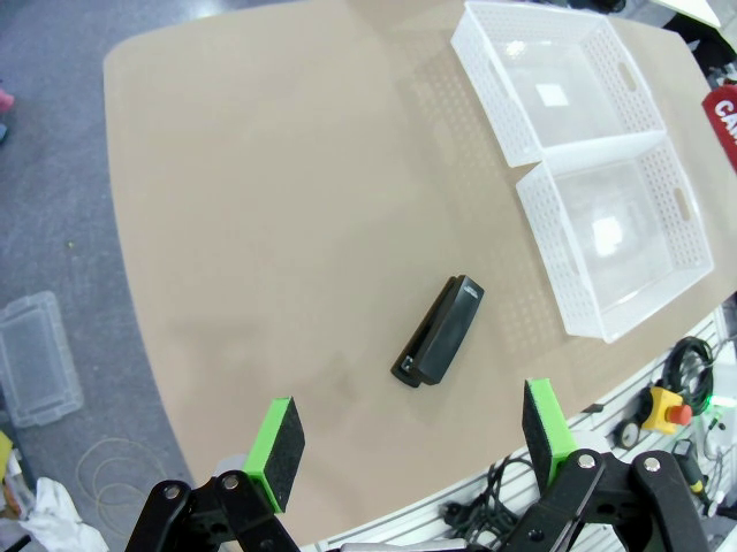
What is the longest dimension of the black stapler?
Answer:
Maybe 0.119 m.
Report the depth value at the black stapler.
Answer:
0.364 m.
